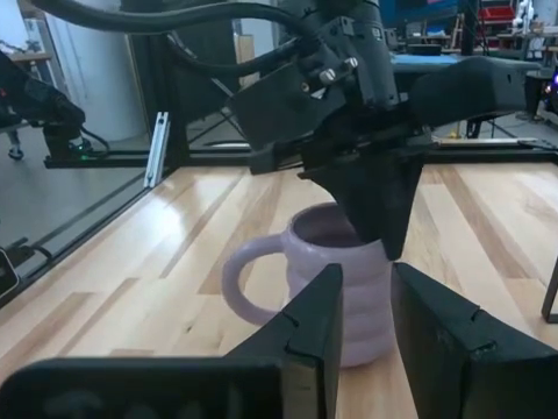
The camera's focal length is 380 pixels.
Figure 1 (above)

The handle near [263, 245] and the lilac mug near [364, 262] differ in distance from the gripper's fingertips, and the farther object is the handle.
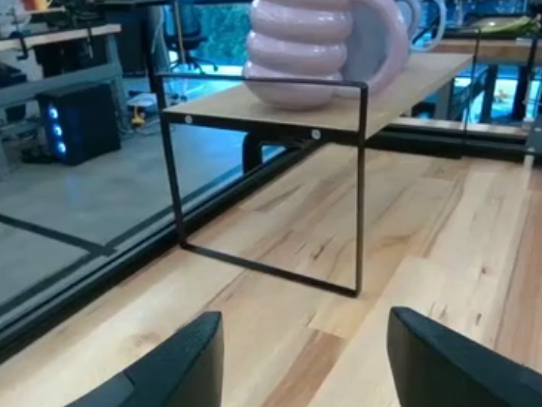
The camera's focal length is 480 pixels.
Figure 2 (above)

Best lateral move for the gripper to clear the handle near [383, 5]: left.
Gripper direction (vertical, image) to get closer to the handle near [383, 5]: up.
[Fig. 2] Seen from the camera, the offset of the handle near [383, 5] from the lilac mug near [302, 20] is 6.1 centimeters right, 0.3 centimeters up and 1.7 centimeters back.
